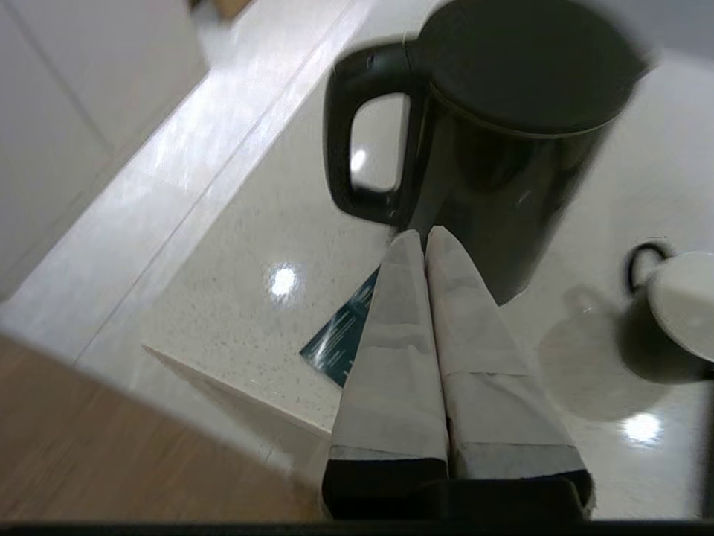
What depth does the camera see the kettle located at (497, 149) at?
10.4 inches.
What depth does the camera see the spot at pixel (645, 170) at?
20.0 inches.
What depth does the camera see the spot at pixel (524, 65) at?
10.5 inches.
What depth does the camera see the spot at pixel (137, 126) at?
64.6 inches.
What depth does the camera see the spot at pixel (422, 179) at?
12.4 inches.
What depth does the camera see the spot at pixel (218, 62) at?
75.0 inches.
